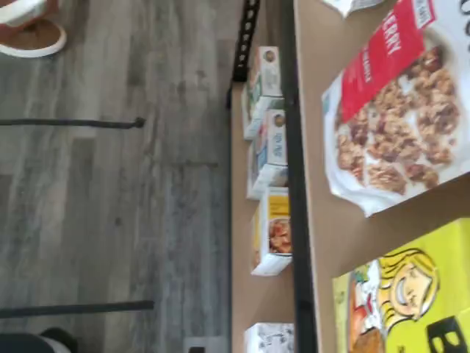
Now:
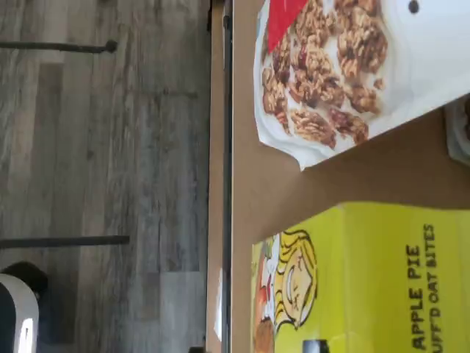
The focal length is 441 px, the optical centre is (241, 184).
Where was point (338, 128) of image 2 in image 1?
[411, 177]
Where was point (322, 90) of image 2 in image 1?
[402, 148]
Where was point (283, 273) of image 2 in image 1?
[389, 287]
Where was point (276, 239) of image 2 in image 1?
[372, 264]
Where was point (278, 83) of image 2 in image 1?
[356, 145]
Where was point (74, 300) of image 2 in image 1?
out of view
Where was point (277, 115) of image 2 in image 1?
[352, 170]
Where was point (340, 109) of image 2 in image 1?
[416, 162]
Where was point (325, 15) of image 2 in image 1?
[405, 95]
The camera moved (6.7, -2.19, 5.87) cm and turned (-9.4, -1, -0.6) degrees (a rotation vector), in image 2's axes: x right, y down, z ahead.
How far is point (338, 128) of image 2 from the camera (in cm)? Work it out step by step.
Same point in image 1: (411, 177)
Lens distortion: small
With the camera's turn undone = (411, 177) rotated by (9.4, 1, 0.6) degrees = (423, 105)
Parallax in x = 423 − 338 = 85 px
Pixels from centre = 423 − 241 = 182 px
Depth = (focal length × move right − pixels from centre × move ahead) ÷ parallax = (441 × 6.7 − 182 × 5.87) ÷ 85 = (2954.7 − 1068.34) ÷ 85 = 1886.36 ÷ 85 = 22.2 cm
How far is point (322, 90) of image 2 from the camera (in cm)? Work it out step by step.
Same point in image 1: (402, 148)
Lens distortion: small
With the camera's turn undone = (402, 148) rotated by (9.4, 1, 0.6) degrees = (416, 75)
Parallax in x = 416 − 322 = 94 px
Pixels from centre = 416 − 241 = 175 px
Depth = (focal length × move right − pixels from centre × move ahead) ÷ parallax = (441 × 6.7 − 175 × 5.87) ÷ 94 = (2954.7 − 1027.25) ÷ 94 = 1927.45 ÷ 94 = 20.5 cm
